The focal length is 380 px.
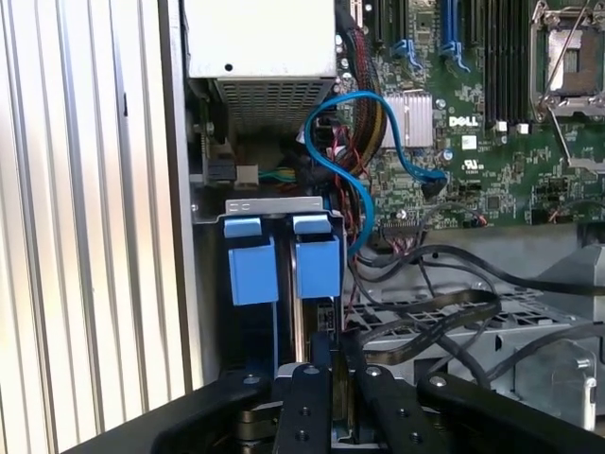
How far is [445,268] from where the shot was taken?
1.117 ft

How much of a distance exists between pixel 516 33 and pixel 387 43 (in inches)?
4.57

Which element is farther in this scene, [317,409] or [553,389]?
[553,389]

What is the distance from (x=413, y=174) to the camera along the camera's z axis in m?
0.31

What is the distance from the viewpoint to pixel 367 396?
0.323 ft

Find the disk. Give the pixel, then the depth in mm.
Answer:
(301, 317), 182 mm

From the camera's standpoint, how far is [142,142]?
302 mm

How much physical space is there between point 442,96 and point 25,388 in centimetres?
42.2

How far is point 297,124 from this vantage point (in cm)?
25.5

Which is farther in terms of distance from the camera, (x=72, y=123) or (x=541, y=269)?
(x=541, y=269)

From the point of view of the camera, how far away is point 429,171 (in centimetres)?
31.7

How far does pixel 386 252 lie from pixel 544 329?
12.6cm

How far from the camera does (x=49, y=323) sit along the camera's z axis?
0.30m

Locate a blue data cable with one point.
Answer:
(390, 120)

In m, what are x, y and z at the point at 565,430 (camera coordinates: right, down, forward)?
(0.057, 0.043, 0.080)

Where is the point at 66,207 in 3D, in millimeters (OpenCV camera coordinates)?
(-188, -20, 297)

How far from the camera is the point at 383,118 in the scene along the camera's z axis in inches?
9.65

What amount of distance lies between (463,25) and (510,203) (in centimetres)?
15.9

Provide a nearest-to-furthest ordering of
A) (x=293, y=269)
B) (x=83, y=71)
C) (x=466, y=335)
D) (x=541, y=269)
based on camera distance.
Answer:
(x=293, y=269) < (x=466, y=335) < (x=83, y=71) < (x=541, y=269)
